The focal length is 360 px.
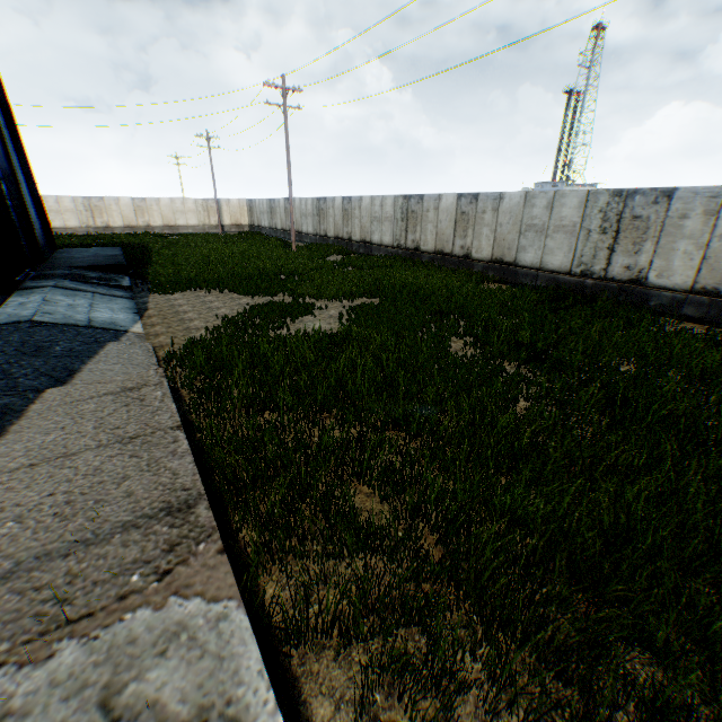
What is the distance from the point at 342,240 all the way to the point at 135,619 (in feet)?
87.8

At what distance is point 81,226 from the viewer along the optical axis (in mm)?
36156

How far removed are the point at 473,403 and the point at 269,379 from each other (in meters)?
3.42

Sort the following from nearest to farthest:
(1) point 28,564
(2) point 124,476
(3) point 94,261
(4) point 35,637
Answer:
1. (4) point 35,637
2. (1) point 28,564
3. (2) point 124,476
4. (3) point 94,261

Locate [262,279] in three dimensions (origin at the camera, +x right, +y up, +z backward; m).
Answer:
(-4.35, 3.61, -15.91)

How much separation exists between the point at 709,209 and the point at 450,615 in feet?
43.4

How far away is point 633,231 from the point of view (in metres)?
11.8

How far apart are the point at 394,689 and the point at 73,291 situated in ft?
46.3

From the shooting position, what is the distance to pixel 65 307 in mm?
9969

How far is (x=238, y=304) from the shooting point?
1260 cm

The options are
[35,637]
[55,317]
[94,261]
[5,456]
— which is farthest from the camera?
[94,261]

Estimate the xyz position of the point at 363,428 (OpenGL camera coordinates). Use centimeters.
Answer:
(4, -97, -523)

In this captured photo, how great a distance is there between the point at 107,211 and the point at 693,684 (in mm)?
47750

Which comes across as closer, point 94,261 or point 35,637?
point 35,637

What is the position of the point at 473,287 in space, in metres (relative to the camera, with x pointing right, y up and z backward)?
(4.31, 2.84, -13.87)

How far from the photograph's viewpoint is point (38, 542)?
291 centimetres

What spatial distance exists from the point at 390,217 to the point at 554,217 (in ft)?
33.7

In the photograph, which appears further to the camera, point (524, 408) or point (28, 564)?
point (524, 408)

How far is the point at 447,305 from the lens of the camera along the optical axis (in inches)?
477

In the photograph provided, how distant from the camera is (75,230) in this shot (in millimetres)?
35969

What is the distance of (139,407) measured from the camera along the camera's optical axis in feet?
15.9

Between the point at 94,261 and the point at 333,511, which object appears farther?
the point at 94,261

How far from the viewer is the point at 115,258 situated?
58.1 feet
